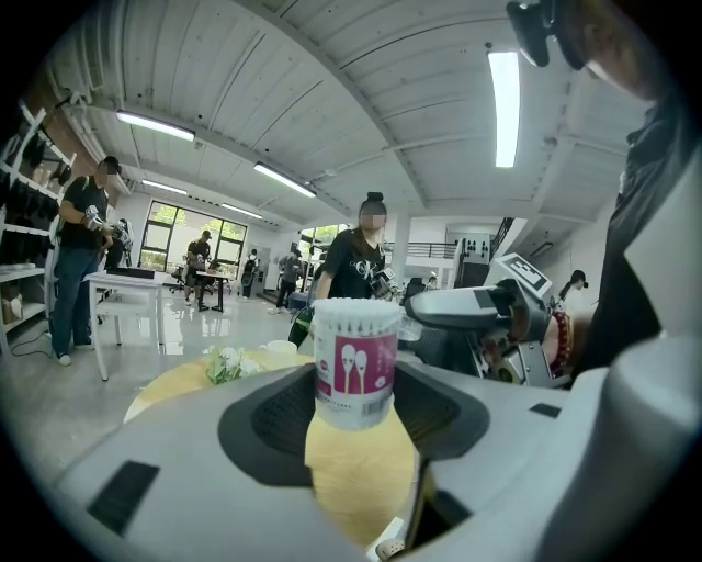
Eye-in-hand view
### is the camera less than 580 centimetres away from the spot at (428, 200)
yes

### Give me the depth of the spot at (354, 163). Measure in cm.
approx. 215.5 centimetres

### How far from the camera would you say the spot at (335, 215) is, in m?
approx. 4.430 metres

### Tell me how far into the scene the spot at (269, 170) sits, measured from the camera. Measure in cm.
approx. 208.4 centimetres

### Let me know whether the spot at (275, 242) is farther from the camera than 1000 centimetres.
no

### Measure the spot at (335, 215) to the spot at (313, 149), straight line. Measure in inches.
approx. 94.1 inches

